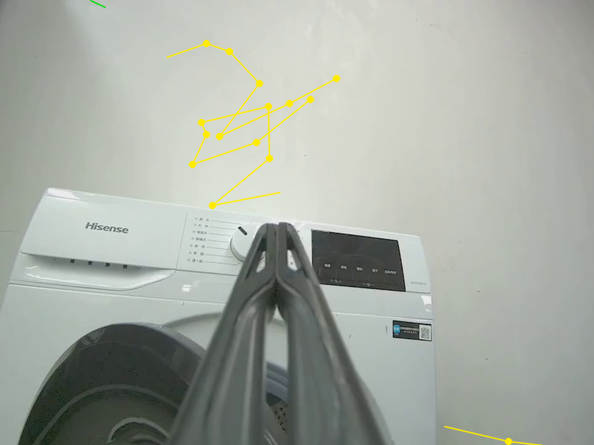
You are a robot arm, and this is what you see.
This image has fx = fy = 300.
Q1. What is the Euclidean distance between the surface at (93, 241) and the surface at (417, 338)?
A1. About 0.484m.

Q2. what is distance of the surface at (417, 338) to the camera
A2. 0.460m or so.

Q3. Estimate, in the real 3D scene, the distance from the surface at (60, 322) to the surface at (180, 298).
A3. It's about 0.145m.

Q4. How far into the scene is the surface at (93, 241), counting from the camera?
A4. The surface at (93, 241) sits about 0.399m away.

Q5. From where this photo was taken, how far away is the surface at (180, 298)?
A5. Roughly 0.403m from the viewpoint.

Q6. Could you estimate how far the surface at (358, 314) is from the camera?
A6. About 0.446m.

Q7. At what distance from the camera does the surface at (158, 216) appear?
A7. Estimated at 0.440m.

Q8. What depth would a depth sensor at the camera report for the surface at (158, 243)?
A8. The camera is 0.423m from the surface at (158, 243).

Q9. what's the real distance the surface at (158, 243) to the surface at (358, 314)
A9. approx 0.304m

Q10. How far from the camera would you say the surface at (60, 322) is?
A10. Depth: 0.358m.

